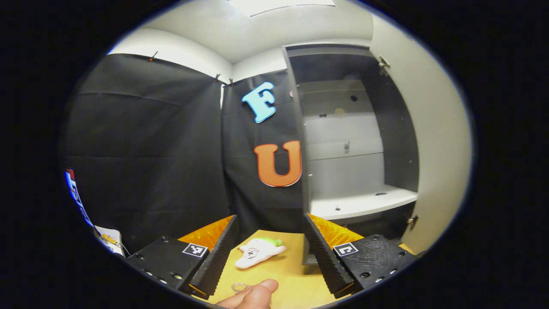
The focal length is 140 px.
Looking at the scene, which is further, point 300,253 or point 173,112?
point 173,112

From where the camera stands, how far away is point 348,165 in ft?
1.58

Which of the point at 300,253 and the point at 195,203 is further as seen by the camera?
the point at 195,203

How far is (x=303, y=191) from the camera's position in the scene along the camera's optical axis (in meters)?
0.27

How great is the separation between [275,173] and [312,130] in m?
0.36

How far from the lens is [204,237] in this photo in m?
0.09

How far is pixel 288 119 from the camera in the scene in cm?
81.3

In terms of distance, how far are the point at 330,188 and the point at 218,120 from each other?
0.87 m

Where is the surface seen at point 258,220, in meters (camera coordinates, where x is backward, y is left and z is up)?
(-0.799, 0.097, -0.482)

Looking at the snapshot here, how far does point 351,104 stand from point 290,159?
0.46 metres

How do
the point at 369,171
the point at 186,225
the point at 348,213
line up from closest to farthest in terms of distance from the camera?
1. the point at 348,213
2. the point at 369,171
3. the point at 186,225

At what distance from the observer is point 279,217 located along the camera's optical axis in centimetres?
74.5

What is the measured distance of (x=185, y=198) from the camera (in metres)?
0.65

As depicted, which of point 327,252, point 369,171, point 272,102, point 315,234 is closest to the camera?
point 327,252

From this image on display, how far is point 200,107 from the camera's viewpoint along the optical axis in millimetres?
786

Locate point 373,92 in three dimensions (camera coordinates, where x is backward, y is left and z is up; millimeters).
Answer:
(-417, -433, 310)

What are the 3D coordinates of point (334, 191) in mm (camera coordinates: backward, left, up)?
(-485, -238, -158)

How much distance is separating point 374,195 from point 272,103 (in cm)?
82.9

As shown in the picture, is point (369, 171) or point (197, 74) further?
point (197, 74)

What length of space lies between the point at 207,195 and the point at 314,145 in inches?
27.91

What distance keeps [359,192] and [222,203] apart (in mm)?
814

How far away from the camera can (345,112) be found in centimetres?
51.1

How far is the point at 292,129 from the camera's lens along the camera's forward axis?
792 mm
